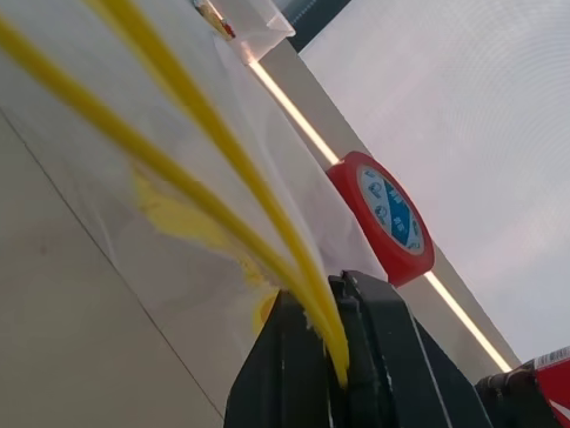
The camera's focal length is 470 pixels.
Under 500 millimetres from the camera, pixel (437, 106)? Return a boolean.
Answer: False
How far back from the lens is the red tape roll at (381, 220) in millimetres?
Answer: Around 341 millimetres
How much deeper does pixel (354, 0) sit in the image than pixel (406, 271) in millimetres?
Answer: Around 401 millimetres
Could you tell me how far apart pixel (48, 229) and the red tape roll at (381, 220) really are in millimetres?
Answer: Around 229 millimetres
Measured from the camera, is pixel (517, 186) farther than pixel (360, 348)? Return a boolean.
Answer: True
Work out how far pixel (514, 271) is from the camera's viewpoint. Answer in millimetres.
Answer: Around 696 millimetres
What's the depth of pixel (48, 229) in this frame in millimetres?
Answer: Around 178 millimetres
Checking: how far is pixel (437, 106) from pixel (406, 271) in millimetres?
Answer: Around 444 millimetres
